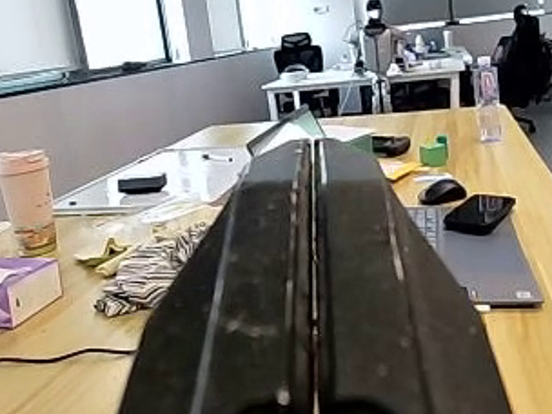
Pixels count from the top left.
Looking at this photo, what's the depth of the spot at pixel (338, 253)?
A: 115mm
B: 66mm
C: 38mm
B: 66mm

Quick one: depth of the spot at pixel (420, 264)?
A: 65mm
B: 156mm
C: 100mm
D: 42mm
A: 65mm

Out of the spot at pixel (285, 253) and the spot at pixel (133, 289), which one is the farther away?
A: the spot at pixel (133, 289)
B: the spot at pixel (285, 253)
A: the spot at pixel (133, 289)

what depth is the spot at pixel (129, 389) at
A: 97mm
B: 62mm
B: 62mm

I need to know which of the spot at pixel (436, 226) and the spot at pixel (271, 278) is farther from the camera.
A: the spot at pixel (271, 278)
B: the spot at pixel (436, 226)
B: the spot at pixel (436, 226)

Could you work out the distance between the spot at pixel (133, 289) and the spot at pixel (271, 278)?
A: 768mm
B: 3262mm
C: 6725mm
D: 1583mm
A: 768mm

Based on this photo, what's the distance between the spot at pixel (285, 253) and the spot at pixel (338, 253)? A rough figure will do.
6mm

